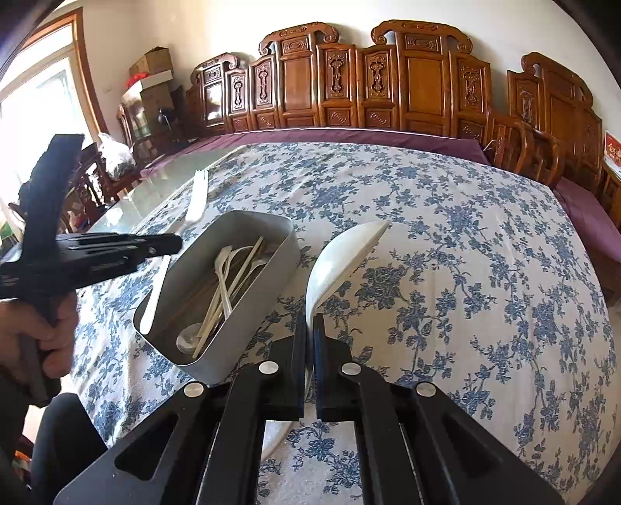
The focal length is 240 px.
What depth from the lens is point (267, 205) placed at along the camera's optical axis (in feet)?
1.352

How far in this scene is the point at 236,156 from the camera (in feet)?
2.171

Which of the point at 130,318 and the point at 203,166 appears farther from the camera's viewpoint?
the point at 203,166

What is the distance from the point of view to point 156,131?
4.641ft

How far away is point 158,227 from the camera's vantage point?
1.471 feet

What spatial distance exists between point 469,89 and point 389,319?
123.4cm

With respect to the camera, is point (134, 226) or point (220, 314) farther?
point (134, 226)

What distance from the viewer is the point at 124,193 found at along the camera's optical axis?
1336 mm

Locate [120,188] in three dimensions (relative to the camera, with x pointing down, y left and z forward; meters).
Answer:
(-0.554, 1.413, 1.313)

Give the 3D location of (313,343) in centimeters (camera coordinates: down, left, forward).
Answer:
(3.5, -0.2, 9.9)

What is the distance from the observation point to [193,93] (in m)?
1.419

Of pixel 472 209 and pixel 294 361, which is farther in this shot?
pixel 472 209

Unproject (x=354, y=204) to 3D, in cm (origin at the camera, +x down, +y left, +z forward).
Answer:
(-9.6, -7.6, 38.7)

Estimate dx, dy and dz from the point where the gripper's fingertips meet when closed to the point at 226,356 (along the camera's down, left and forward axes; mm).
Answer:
(51, 79, 73)

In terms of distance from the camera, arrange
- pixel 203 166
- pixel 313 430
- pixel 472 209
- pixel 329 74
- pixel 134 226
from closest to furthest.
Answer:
pixel 313 430, pixel 472 209, pixel 134 226, pixel 203 166, pixel 329 74

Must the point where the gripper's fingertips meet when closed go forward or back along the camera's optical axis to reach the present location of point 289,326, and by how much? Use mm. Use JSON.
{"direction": "forward", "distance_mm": 118}

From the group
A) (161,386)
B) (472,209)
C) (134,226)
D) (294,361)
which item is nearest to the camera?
(294,361)

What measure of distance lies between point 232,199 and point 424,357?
43.9 cm

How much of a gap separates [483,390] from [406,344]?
9.8 centimetres

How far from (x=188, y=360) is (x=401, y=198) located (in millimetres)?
400

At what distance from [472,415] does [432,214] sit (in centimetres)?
29.8

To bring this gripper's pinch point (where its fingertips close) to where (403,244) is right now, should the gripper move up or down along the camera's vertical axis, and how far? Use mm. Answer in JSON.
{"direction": "up", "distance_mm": 61}

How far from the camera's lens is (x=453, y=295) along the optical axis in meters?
0.239

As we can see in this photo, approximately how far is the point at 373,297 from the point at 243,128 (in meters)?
1.605

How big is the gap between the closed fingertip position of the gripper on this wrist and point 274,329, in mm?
128

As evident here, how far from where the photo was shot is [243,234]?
34.7 centimetres

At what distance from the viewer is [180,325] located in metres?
0.263
